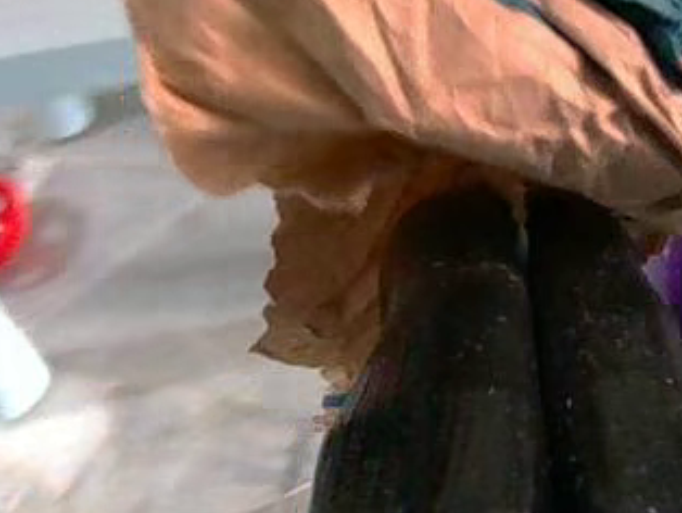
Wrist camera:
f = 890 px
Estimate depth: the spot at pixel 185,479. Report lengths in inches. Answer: Roughly 37 inches from the viewpoint.
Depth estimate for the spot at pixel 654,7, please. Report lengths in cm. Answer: Approximately 9 centimeters.
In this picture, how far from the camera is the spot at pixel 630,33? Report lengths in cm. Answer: The depth is 9 centimeters.
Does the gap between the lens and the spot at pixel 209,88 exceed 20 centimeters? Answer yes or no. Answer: No.
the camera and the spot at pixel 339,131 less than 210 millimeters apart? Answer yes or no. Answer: Yes.
